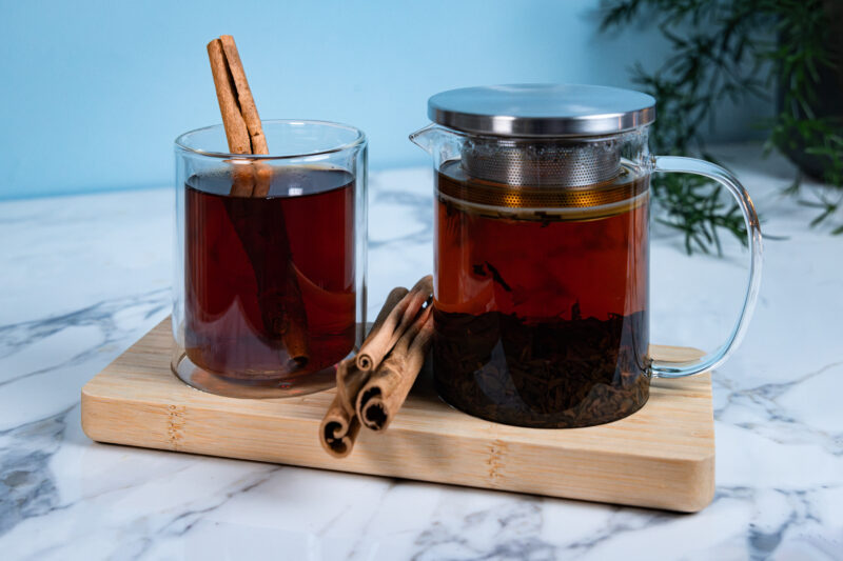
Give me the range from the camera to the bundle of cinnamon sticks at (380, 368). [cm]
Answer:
55.2
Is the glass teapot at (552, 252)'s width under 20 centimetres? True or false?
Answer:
true
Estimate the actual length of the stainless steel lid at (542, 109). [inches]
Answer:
3.4
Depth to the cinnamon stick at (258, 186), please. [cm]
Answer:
56.5
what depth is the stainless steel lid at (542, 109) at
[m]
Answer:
0.522
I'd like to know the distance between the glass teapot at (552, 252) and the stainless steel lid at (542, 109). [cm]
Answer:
5.5
